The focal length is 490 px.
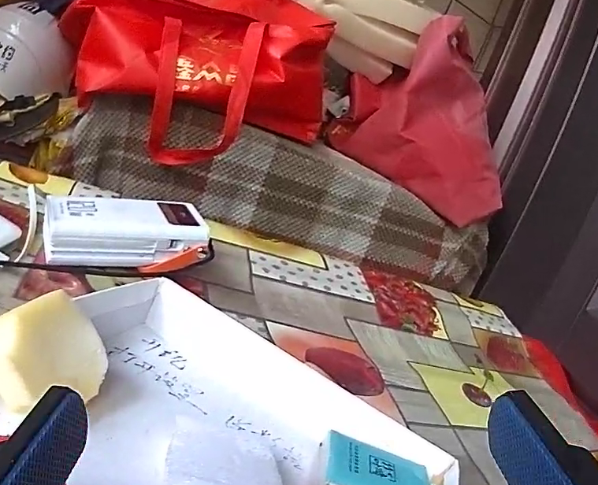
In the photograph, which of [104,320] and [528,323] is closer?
[104,320]

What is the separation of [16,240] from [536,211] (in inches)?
33.38

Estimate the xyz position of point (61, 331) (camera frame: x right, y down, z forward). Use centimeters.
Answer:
(-11.9, 4.4, 22.1)

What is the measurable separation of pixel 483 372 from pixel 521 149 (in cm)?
53.9

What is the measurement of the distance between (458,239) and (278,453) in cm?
59.7

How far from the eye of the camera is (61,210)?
14.67 inches

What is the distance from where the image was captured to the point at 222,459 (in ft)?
0.66

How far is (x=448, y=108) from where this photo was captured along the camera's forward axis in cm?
76.0

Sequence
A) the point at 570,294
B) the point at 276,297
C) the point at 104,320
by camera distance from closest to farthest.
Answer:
the point at 104,320
the point at 276,297
the point at 570,294

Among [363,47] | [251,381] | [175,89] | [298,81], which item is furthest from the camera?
[363,47]

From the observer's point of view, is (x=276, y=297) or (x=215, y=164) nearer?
(x=276, y=297)

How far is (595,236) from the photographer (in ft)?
2.82

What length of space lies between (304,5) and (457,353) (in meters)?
0.59

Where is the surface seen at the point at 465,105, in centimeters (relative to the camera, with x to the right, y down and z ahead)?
(28.3, -23.6, 77.3)

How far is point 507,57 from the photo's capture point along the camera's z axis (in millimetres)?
937

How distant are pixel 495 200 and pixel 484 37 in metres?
0.56

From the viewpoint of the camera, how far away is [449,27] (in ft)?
2.30

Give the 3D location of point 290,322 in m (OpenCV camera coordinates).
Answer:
(-0.008, 0.076, 0.458)

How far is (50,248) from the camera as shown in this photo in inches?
14.04

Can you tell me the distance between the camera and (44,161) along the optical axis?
647mm

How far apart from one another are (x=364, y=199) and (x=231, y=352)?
1.589ft

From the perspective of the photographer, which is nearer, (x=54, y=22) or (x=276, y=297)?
(x=276, y=297)

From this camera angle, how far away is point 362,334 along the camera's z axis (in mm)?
501
